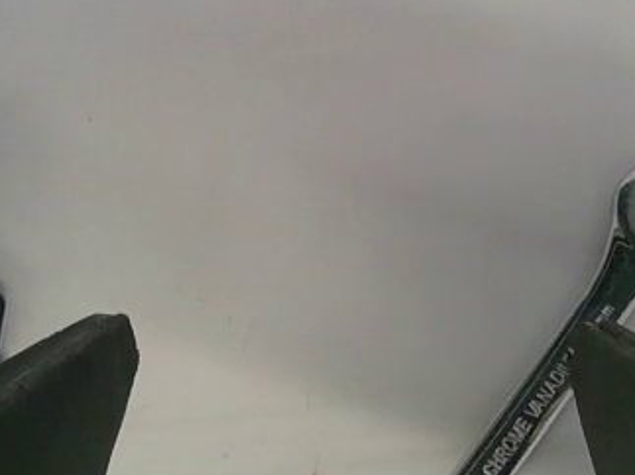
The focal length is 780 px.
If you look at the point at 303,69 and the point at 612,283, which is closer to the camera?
the point at 612,283

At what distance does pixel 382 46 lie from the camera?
251 mm

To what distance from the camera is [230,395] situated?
23.3cm

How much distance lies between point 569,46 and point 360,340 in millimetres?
113

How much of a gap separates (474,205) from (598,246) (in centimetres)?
3.8

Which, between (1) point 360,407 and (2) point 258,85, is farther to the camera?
(2) point 258,85

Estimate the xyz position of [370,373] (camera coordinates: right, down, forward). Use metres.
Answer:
(0.016, 0.040, 0.226)

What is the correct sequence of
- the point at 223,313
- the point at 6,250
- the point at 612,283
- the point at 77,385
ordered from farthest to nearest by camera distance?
1. the point at 6,250
2. the point at 223,313
3. the point at 612,283
4. the point at 77,385

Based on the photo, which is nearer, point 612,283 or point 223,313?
point 612,283

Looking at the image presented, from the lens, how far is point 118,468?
23.5 centimetres

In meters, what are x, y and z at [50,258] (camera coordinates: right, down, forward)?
(-0.087, 0.007, 0.257)

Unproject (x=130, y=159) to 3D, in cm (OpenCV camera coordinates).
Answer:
(-6.1, -2.6, 25.9)

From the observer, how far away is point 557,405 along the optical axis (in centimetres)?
21.3

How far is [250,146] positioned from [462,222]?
0.073 m

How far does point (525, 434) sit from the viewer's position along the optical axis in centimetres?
21.3

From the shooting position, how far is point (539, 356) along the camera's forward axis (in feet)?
0.712

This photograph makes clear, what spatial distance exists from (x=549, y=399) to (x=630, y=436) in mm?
99

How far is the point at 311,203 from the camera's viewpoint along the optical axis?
24.2 centimetres

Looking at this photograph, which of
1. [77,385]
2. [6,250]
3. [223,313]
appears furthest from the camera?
[6,250]

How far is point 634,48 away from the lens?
0.766ft

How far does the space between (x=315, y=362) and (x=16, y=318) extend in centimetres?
9.9

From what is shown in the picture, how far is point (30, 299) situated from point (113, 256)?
1.20 inches

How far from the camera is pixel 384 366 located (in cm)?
22.6
